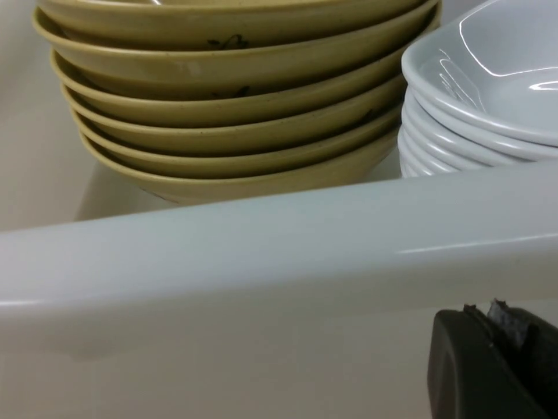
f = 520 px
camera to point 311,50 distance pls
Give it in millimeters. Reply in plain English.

Point 311,50 is at a depth of 212mm.

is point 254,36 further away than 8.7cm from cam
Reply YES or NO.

YES

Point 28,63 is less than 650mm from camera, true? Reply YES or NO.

YES

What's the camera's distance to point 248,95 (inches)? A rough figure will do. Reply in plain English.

In camera coordinates, point 248,95 has a depth of 9in.

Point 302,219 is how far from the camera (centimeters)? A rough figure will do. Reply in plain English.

Relative to the camera, point 302,219 sits at a depth of 12cm.

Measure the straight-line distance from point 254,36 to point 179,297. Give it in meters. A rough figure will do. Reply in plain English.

distance from point 254,36 to point 179,297 is roughly 0.13m

